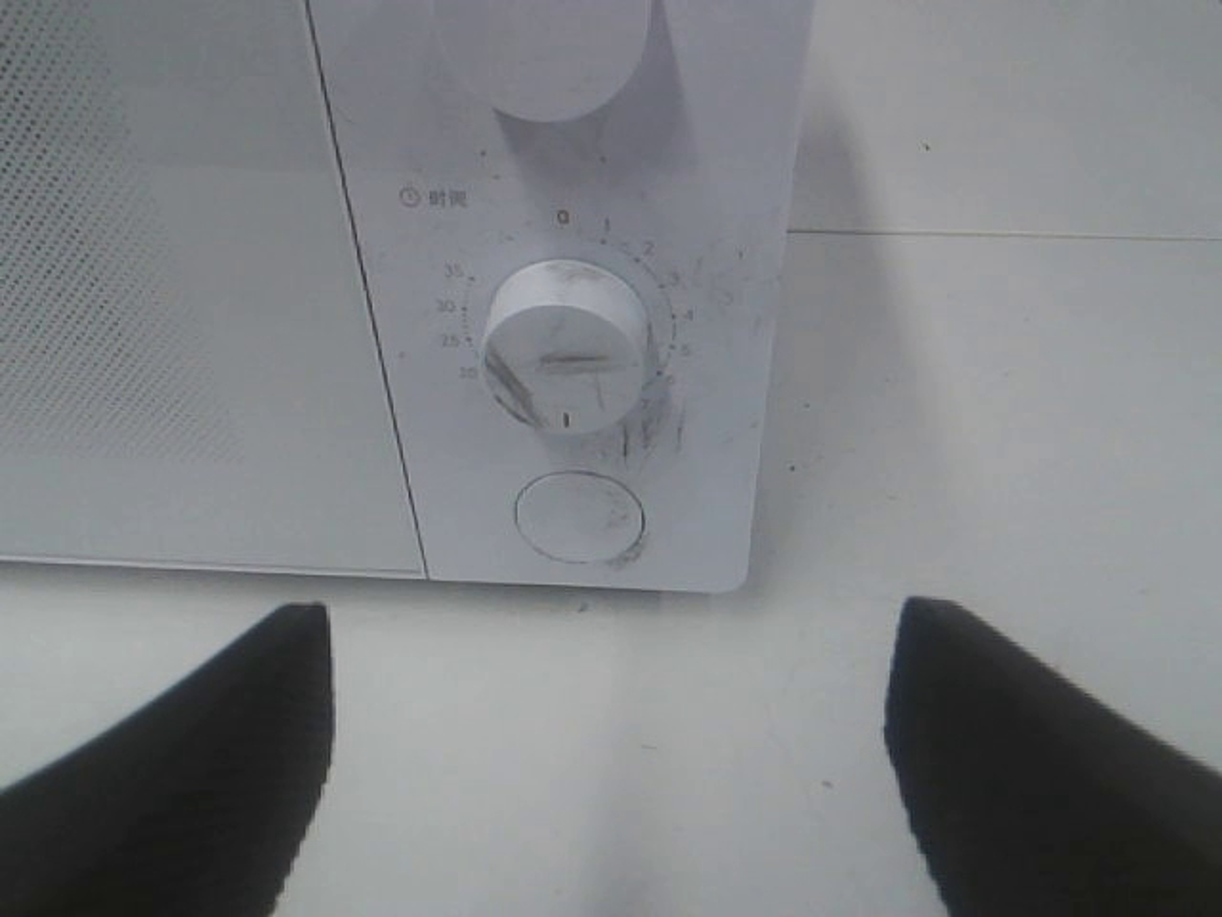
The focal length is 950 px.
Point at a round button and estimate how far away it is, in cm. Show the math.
Location: (579, 516)
Opposite edges: (516, 517), (642, 517)
Size in pixels = 642 - 516 = 126 px
Real size ≈ 3.4 cm
Depth = focal length * real size / size in pixels = 950 * 3.4 / 126 = 25.6 cm
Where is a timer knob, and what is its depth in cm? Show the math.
Location: (566, 339)
Opposite edges: (565, 260), (565, 432)
Size in pixels = 432 - 260 = 172 px
Real size ≈ 3.9 cm
Depth = focal length * real size / size in pixels = 950 * 3.9 / 172 = 21.5 cm
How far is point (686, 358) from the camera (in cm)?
22.2
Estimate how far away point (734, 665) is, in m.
0.278
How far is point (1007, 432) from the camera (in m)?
0.359
